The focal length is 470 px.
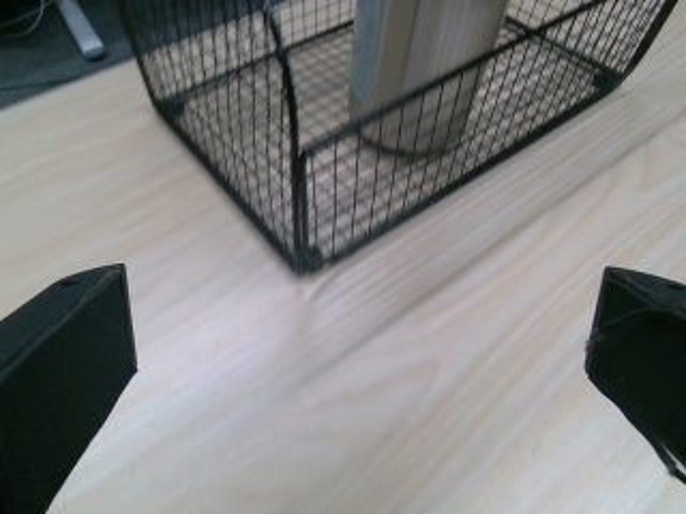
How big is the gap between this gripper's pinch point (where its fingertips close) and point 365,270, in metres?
0.165

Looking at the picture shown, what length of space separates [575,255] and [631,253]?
35 mm

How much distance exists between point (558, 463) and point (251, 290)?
17.8 cm

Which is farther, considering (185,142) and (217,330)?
(185,142)

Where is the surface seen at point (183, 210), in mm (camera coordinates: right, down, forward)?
(-106, -31, 302)

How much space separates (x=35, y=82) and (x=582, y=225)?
1656mm

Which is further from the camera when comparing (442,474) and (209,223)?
(209,223)

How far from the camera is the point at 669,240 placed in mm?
299

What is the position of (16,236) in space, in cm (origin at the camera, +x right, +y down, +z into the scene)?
(-21.0, -1.3, 28.6)

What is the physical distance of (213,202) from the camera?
307 mm

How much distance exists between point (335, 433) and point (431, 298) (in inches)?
3.68

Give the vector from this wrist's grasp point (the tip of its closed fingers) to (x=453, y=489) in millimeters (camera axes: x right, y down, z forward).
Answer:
(46, 97, 97)

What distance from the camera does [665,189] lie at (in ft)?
1.068

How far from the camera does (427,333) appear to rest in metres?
0.256

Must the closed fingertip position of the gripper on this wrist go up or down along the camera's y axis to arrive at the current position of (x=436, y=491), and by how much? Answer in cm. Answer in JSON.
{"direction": "down", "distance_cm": 9.8}

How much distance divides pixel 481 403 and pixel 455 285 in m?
0.069

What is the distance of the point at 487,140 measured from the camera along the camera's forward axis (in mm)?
345

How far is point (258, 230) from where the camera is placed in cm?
29.5

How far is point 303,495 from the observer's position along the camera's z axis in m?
0.207

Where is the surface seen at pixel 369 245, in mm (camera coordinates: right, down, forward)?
(16, -7, 290)

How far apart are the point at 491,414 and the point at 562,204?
156mm

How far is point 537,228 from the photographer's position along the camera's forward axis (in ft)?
0.991

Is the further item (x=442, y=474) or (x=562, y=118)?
(x=562, y=118)

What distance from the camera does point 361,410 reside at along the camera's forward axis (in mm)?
231

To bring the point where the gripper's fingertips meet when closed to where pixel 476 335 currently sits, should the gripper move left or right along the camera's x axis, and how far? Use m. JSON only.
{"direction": "right", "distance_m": 0.069}
